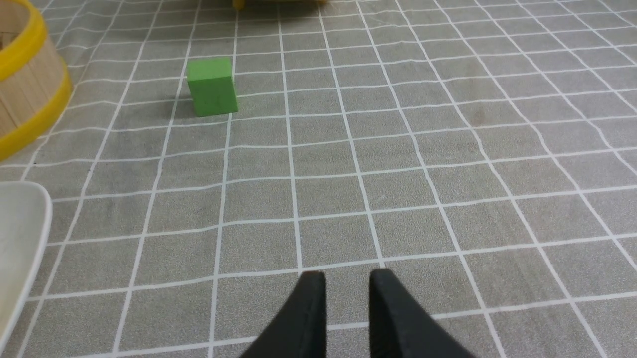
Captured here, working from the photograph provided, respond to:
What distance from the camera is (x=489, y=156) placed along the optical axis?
1.122 ft

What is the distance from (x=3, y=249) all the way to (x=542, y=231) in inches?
13.06

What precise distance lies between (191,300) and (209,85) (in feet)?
0.62

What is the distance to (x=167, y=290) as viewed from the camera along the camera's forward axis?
0.849ft

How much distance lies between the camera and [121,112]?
1.287 ft

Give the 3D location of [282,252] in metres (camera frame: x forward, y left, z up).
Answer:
(0.276, 0.028, -0.040)

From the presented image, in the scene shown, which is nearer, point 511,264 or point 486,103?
point 511,264

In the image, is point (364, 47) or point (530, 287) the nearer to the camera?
point (530, 287)

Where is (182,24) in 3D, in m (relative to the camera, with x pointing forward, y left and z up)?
(0.525, 0.168, 0.189)

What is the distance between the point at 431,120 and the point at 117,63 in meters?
0.32

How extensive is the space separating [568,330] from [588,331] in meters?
0.01

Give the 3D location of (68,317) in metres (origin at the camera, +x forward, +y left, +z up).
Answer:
(0.247, 0.141, -0.071)

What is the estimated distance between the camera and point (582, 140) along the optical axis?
35.5 centimetres

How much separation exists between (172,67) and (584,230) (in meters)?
0.39

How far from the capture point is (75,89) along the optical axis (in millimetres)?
421

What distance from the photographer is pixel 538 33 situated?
49.5cm

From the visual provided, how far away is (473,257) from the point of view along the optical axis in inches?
10.72

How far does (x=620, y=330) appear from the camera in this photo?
235 mm

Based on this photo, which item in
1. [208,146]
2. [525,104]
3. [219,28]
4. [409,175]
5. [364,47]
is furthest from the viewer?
[219,28]

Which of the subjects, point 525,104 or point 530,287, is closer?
point 530,287

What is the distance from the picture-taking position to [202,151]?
351mm

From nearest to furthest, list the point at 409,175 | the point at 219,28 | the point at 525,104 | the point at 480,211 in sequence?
1. the point at 480,211
2. the point at 409,175
3. the point at 525,104
4. the point at 219,28

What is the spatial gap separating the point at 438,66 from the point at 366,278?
0.872 feet
